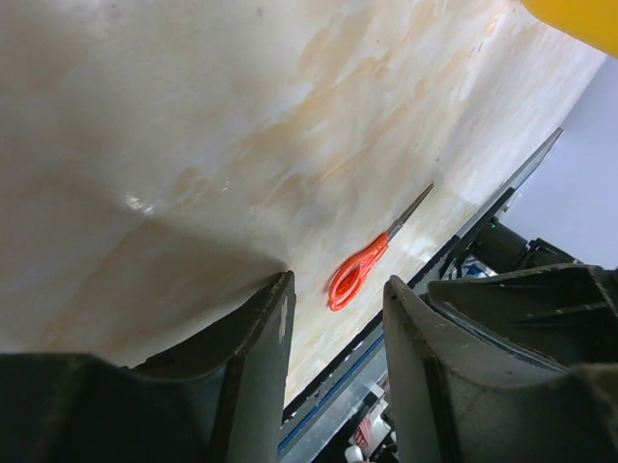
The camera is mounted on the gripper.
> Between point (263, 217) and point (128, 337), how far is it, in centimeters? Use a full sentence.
The estimated distance from point (263, 217) to point (128, 337) is 4.4 centimeters.
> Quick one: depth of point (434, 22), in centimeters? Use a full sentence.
The camera sees point (434, 22) at a depth of 11.9 centimeters.
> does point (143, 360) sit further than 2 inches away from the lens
yes
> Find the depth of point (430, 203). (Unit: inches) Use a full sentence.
The distance between the lens and point (430, 203) is 10.5 inches.
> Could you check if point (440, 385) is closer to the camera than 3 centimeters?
no
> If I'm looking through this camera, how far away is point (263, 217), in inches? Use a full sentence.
From the viewpoint of this photo, point (263, 217) is 4.5 inches away.
